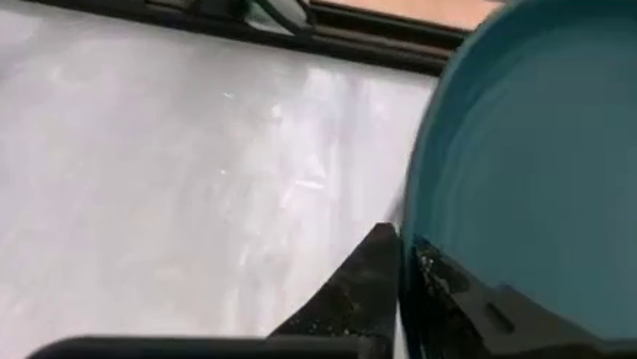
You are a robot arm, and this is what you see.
* **the surface at 598,39 camera distance (cm):** 14.6
* **distance between the surface at 535,226 and the surface at 421,269 (cm):** 6.4
* **the surface at 503,57 camera range (cm):** 13.7
